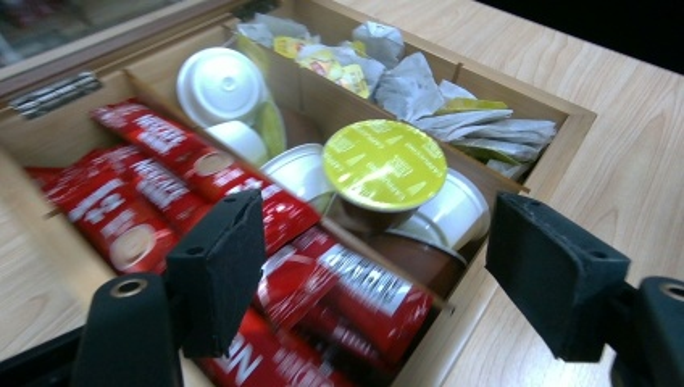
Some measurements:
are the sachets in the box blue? No, they're red
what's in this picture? A gripper is over an open wooden box with compartments holding red sachets, drink capsules and small paper packets, on a light wood-grain surface.
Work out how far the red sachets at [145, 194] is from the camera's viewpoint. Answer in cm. Along the camera's viewing axis, the red sachets at [145, 194] is 15.0 cm out.
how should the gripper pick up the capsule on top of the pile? Grip gently by the rim
